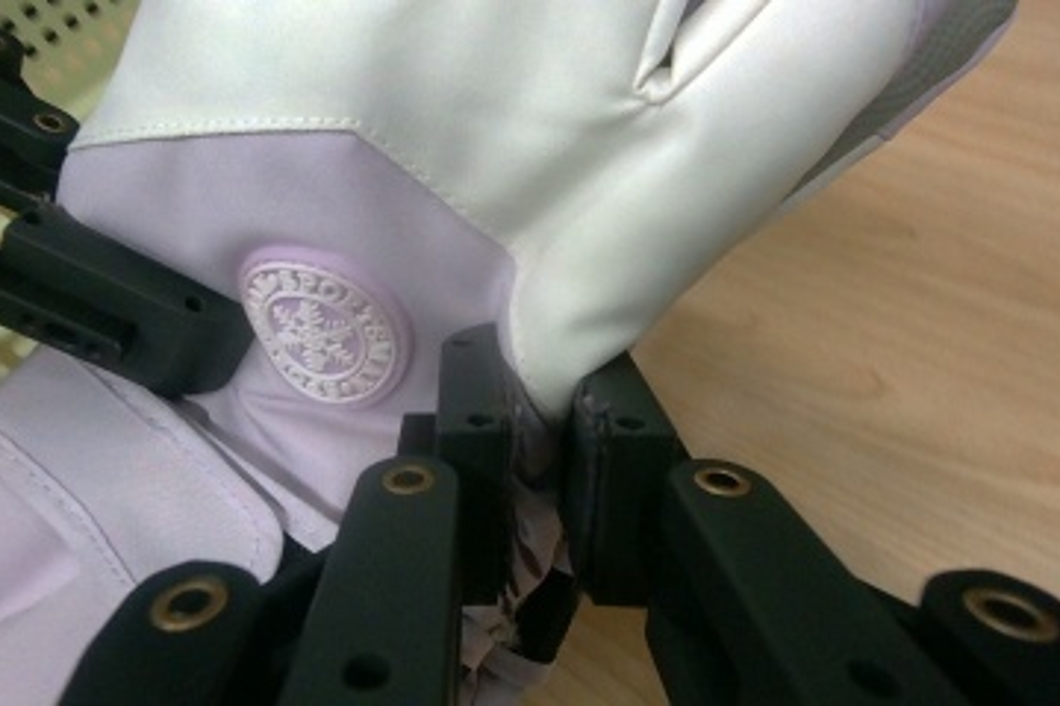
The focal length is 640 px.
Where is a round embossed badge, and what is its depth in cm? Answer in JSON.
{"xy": [328, 322], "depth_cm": 8.7}
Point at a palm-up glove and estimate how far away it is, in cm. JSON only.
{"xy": [419, 169], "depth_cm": 8.0}
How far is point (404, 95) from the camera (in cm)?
7.8
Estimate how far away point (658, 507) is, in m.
0.076
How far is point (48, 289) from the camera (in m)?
0.099
